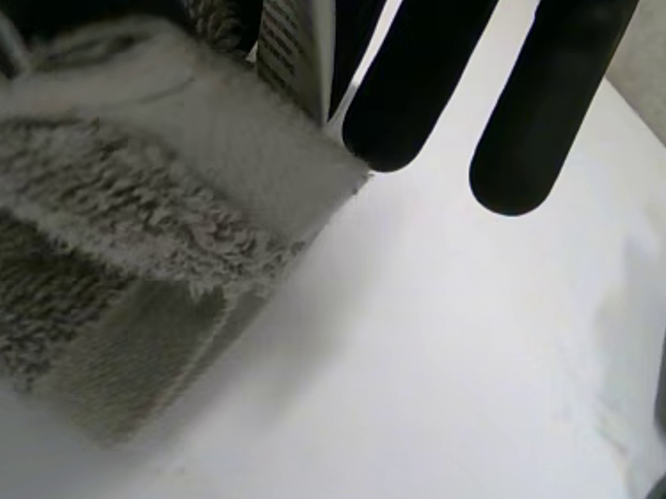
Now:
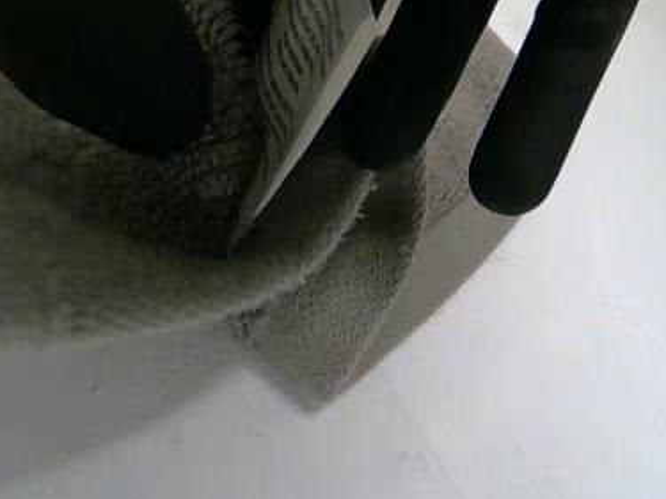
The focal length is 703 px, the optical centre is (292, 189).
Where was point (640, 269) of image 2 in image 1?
[444, 252]
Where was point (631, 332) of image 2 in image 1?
[430, 316]
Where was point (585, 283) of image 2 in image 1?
[381, 271]
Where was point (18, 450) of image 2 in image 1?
out of view
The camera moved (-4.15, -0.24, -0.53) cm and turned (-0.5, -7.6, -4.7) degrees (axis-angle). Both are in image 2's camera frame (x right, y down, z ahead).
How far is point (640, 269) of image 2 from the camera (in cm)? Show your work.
Same point in image 1: (444, 252)
Lens distortion: small
With the camera's turn undone = (444, 252) rotated by (0.5, 7.6, 4.7) degrees = (539, 265)
Disparity in x = 539 - 640 = -101 px
Pixels from centre = 539 - 292 = 247 px
Depth = (focal length × move right - pixels from centre × move ahead) / disparity = (703 × (-4.15) - 247 × (-0.53)) / (-101) = (-2917.45 - (-130.91)) / (-101) = -2786.54 / (-101) = 27.6 cm
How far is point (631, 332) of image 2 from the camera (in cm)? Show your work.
Same point in image 1: (430, 316)
Lens distortion: small
With the camera's turn undone = (430, 316) rotated by (0.5, 7.6, 4.7) degrees = (518, 329)
Disparity in x = 518 - 631 = -113 px
Pixels from centre = 518 - 292 = 226 px
Depth = (focal length × move right - pixels from centre × move ahead) / disparity = (703 × (-4.15) - 226 × (-0.53)) / (-113) = (-2917.45 - (-119.78)) / (-113) = -2797.67 / (-113) = 24.8 cm
